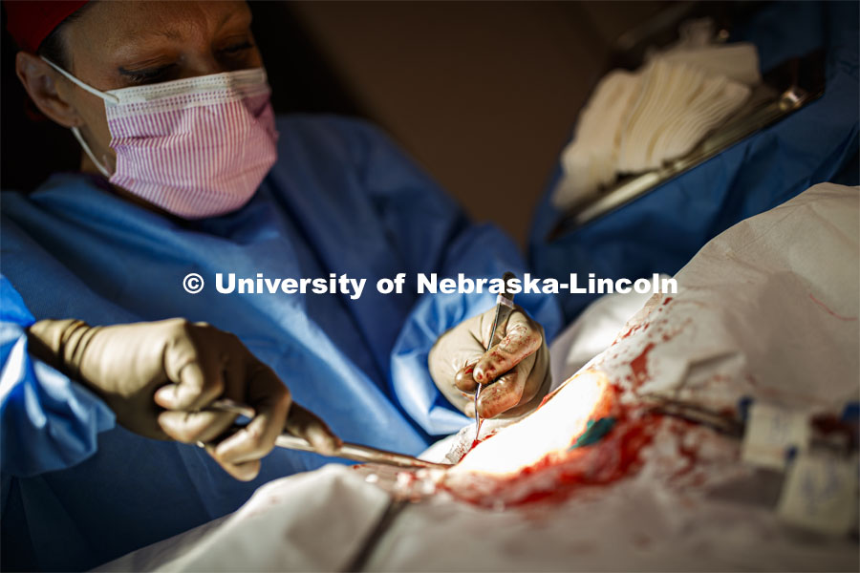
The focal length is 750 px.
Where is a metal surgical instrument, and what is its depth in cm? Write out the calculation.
Location: (340, 451)
Opposite edges: (206, 409), (449, 466)
Apparent span = sqrt((449 - 206)^2 + (466 - 409)^2) = 250 px
True span ≈ 14.6 cm
Distance = focal length * true span / apparent span = 750 * 14.6 / 250 = 43.8 cm
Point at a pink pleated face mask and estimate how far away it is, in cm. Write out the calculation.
Location: (190, 140)
Opposite edges: (75, 137), (274, 142)
Apparent span = sqrt((274 - 75)^2 + (142 - 137)^2) = 199 px
True span ≈ 14.5 cm
Distance = focal length * true span / apparent span = 750 * 14.5 / 199 = 54.6 cm
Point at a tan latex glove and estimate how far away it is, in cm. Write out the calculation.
Location: (181, 385)
Opposite edges: (32, 328), (338, 445)
Apparent span = sqrt((338 - 32)^2 + (445 - 328)^2) = 328 px
True span ≈ 18.5 cm
Distance = focal length * true span / apparent span = 750 * 18.5 / 328 = 42.3 cm
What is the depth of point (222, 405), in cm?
41.3
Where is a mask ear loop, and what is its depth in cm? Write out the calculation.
Location: (76, 129)
Opposite edges: (46, 57), (107, 178)
Apparent span = sqrt((107 - 46)^2 + (178 - 57)^2) = 136 px
True span ≈ 10.3 cm
Distance = focal length * true span / apparent span = 750 * 10.3 / 136 = 56.8 cm
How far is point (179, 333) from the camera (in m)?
0.413
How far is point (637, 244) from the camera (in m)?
0.674
